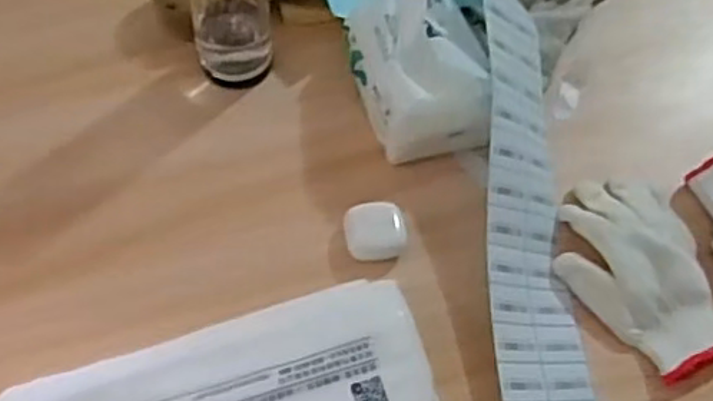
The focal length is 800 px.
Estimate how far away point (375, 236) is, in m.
0.645
